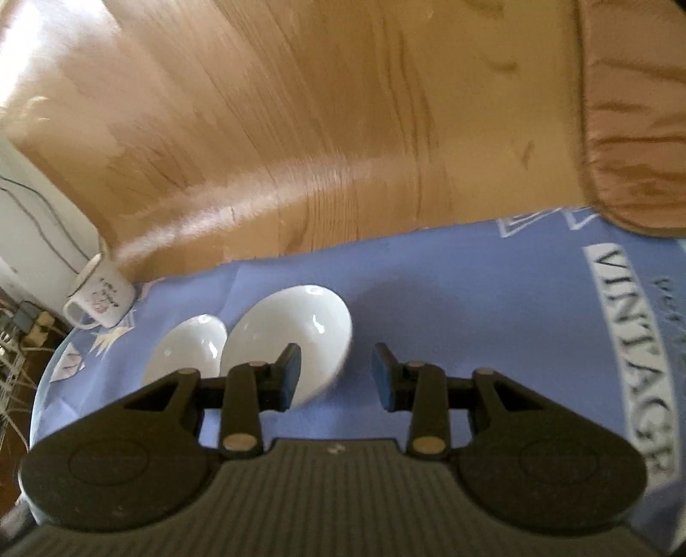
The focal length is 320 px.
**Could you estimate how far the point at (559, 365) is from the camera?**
That's 14 centimeters.

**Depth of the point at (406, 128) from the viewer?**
Roughly 26 centimeters.

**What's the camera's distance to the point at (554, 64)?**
About 17 centimeters.

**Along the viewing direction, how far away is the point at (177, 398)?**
That's 7 centimeters.

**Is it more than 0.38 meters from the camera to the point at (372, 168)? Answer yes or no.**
No

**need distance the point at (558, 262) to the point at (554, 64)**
Around 17 centimeters.

